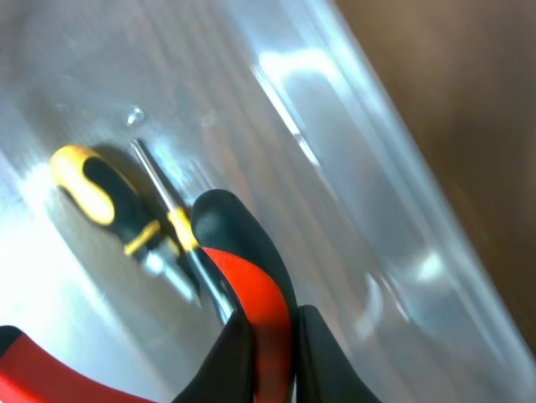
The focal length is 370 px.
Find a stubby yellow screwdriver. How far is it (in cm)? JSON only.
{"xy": [104, 194], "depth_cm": 19.9}
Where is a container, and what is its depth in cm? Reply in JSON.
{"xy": [232, 79], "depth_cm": 23.2}
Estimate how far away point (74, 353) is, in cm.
22.8
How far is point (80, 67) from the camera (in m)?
0.22
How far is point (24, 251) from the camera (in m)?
0.22
